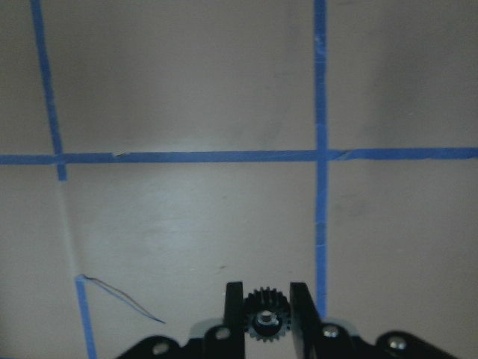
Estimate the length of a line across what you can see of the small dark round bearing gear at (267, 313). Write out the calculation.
Actual size ≈ 2.2 cm
Opposite edges: (267, 287), (267, 339)
Size in pixels = 339 − 287 = 52 px
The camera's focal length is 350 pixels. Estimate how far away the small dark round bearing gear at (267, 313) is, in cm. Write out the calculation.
Depth = focal length × actual size ÷ size in pixels = 350 × 2.2 ÷ 52 = 14.8 cm
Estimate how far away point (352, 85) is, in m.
0.29
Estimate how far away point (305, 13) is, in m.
0.28
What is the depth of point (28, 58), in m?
0.32
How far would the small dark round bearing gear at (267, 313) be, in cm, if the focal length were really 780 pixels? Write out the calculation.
Depth = focal length × actual size ÷ size in pixels = 780 × 2.2 ÷ 52 = 33.0 cm
